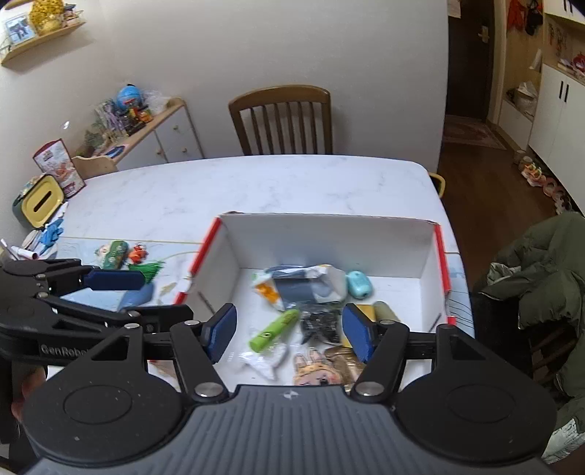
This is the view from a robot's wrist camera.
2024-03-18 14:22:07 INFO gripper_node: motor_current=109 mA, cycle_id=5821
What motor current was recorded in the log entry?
109 mA
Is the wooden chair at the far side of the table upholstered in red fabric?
No, the visible chair back consists of bare brown wooden slats.
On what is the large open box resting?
The large open box is resting on the white table.
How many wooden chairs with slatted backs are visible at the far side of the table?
One chair.
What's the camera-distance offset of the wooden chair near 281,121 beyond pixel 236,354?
approximately 33.2 inches
